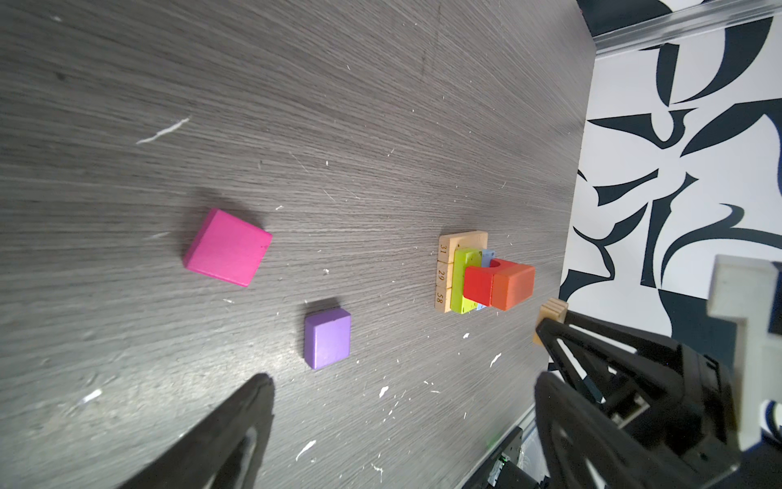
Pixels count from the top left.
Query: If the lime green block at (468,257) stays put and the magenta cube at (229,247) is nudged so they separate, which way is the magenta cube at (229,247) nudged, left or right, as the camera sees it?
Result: left
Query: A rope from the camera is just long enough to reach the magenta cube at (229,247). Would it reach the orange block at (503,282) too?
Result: no
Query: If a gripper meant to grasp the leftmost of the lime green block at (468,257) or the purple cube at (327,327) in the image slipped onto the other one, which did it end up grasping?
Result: the lime green block
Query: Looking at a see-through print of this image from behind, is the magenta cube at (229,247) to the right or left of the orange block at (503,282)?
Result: right
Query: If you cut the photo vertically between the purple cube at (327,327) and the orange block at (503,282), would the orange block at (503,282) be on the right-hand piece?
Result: yes
